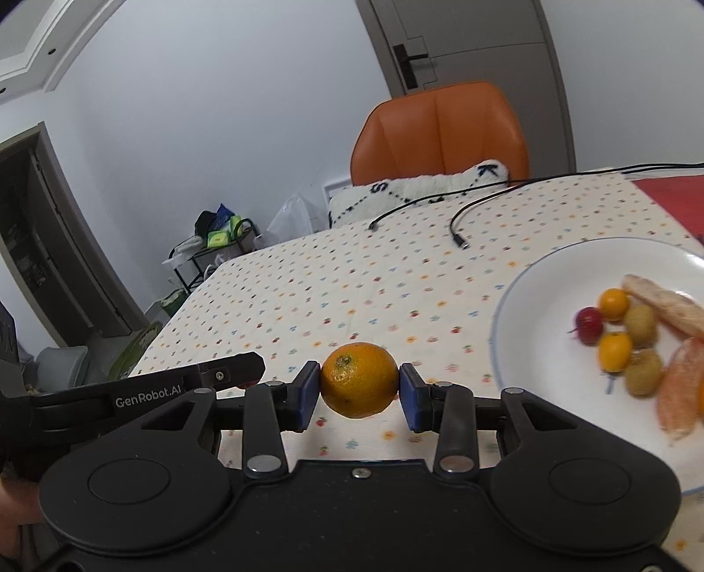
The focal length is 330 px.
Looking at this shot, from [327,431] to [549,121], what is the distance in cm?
173.7

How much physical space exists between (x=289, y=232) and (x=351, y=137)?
0.58 meters

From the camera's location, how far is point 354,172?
845 millimetres

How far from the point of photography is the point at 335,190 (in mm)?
1693

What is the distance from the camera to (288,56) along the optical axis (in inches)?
51.85

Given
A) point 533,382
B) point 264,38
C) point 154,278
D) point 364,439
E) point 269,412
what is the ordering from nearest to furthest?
point 269,412
point 533,382
point 364,439
point 264,38
point 154,278

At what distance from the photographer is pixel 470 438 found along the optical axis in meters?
0.07

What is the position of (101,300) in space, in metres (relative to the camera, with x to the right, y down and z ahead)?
(-2.282, 0.079, 2.217)

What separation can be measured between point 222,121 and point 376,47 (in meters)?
0.93

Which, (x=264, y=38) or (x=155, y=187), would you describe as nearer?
(x=264, y=38)

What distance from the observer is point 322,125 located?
152.4cm

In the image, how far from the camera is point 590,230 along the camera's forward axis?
28.8cm

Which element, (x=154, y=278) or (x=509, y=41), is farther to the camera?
(x=154, y=278)

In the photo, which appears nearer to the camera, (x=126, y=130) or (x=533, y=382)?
(x=533, y=382)

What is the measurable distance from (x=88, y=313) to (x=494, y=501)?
11.802 ft

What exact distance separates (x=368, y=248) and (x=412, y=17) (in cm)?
142.6

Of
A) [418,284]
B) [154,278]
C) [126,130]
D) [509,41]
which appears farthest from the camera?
[154,278]

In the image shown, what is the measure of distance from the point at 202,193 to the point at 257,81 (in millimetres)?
788

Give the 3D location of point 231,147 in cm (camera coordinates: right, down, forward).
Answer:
(-74.5, -82.5, 164.4)

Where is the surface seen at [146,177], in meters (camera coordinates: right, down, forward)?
(-1.480, -0.783, 1.802)

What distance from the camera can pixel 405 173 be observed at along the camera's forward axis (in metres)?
0.83

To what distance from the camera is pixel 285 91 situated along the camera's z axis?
143.4cm

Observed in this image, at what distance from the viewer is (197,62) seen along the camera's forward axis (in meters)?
1.34
